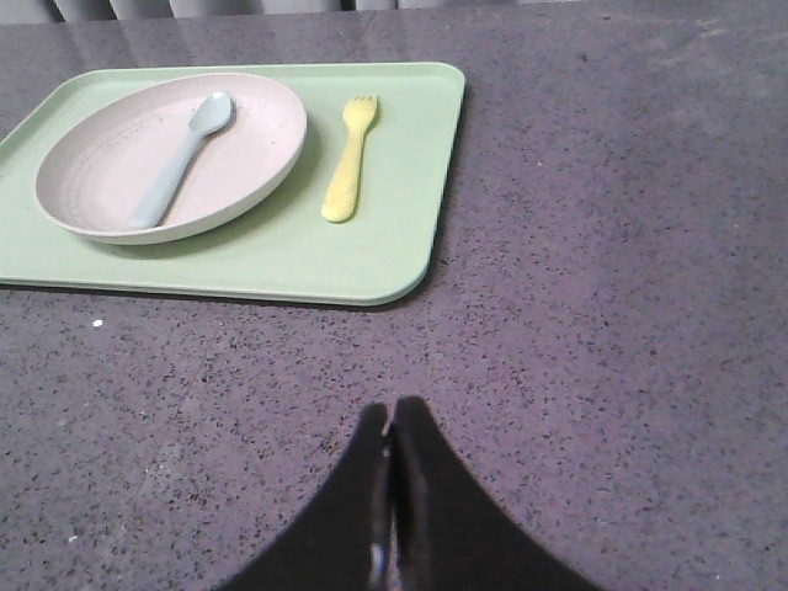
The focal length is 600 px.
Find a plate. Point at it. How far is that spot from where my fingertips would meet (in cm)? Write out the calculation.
Where the fingertips would meet: pixel (405, 447), depth ≈ 11.7 cm
Plate: pixel (96, 172), depth ≈ 46.8 cm
Forward = object depth - fingertip depth = 46.8 - 11.7 = 35.1 cm
Right of the fingertips ≈ -22.8 cm
Down from the fingertips ≈ -11.5 cm
Distance = √(forward² + right² + down²) = √(35.1² + (-22.8)² + (-11.5)²) = 43.4 cm
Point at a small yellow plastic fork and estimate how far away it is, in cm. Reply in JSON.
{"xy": [340, 200], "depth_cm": 40.8}
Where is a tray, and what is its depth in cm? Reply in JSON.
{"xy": [277, 253], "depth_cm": 38.6}
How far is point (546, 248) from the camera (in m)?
0.36
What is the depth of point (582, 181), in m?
0.40
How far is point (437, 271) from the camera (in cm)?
35.9
